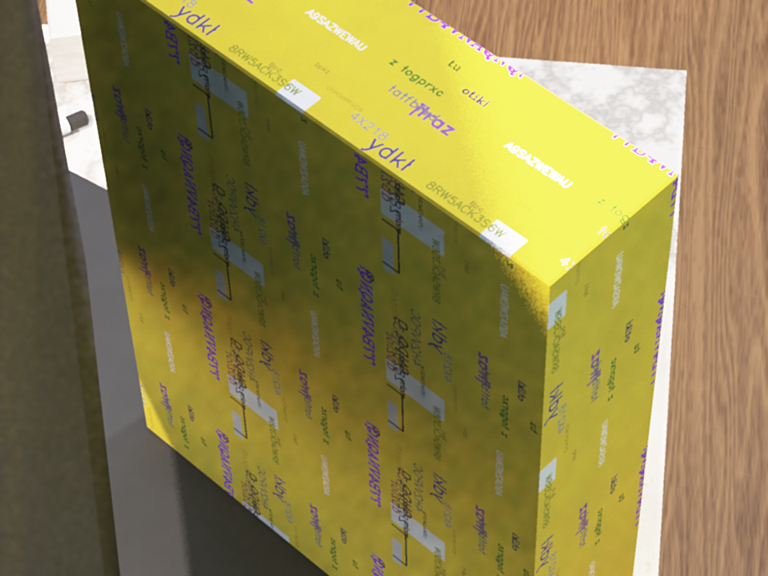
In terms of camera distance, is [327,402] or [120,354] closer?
[327,402]

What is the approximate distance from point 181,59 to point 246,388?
6.45 inches

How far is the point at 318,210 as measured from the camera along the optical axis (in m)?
0.745

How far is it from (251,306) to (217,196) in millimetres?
50

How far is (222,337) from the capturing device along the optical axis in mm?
859

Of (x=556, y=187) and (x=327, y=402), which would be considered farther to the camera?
(x=327, y=402)

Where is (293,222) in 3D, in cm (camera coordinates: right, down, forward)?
(-3.0, -2.1, 76.3)

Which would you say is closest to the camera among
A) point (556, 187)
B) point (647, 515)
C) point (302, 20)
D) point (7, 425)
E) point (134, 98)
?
point (7, 425)

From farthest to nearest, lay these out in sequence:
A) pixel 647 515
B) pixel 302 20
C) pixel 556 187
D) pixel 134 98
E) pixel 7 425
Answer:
pixel 647 515
pixel 134 98
pixel 302 20
pixel 556 187
pixel 7 425

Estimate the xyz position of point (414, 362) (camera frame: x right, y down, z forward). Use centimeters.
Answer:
(1.0, 2.4, 75.9)

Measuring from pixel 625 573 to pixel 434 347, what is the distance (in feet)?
0.529

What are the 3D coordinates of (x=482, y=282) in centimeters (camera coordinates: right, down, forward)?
(2.9, -0.2, 69.6)

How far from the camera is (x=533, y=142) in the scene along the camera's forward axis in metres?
0.704

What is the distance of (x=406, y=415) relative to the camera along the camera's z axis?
30.98 inches

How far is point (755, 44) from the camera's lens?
2.148 m

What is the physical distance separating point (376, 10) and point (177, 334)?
19.7cm

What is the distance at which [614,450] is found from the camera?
0.781 metres

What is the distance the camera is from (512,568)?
2.618 ft

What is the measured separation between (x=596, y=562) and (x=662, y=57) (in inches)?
53.51

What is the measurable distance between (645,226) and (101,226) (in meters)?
0.400

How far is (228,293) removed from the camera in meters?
0.832

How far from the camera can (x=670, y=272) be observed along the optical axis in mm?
1021
